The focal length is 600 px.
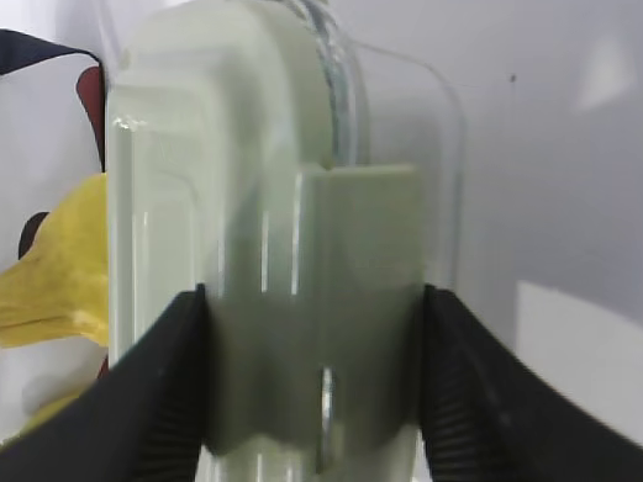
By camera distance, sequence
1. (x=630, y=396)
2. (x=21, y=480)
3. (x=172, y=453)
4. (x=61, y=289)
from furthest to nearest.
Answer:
(x=61, y=289) → (x=630, y=396) → (x=172, y=453) → (x=21, y=480)

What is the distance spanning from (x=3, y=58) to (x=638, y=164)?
349 millimetres

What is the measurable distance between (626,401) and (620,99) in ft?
0.189

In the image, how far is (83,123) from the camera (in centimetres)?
33.6

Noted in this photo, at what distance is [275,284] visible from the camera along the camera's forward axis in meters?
0.097

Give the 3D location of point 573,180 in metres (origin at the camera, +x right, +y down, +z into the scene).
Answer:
(0.050, -0.012, 0.120)

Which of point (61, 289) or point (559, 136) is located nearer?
point (559, 136)

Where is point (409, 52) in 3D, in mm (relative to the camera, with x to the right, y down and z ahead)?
(22, -47, 149)

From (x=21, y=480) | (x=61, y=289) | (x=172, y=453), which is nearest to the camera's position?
(x=21, y=480)

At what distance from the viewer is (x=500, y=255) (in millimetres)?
138

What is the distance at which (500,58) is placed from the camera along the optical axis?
12.8 cm

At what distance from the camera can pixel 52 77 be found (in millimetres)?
340

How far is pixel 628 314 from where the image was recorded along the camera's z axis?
11.6 cm

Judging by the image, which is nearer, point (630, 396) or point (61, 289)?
point (630, 396)

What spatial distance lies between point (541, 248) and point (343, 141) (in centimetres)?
5.7

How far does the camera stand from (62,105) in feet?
1.096

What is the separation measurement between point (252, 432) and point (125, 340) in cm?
6.6

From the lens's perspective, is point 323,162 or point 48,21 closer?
point 323,162

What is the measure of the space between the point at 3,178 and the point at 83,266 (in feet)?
0.358

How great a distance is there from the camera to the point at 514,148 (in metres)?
0.130

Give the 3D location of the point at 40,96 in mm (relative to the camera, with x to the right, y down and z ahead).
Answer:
(-156, -80, 333)

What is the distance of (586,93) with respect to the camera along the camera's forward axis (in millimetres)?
114

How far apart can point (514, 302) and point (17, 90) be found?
303 millimetres
